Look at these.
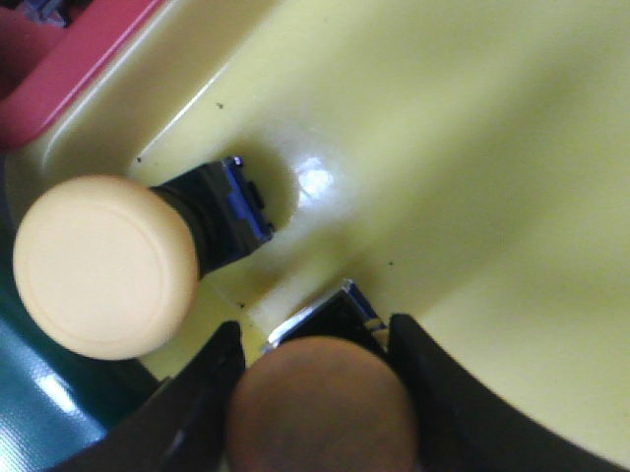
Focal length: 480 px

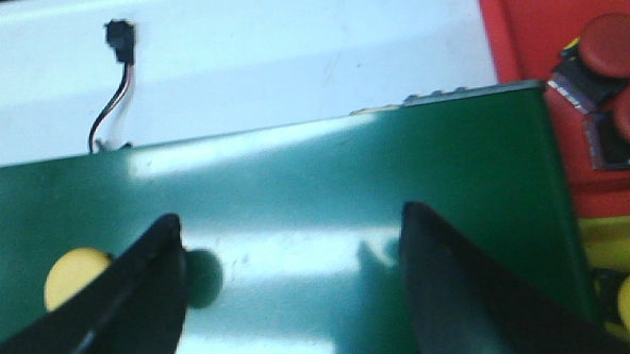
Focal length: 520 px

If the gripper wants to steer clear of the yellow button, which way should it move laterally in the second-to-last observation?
right
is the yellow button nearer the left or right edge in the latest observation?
left
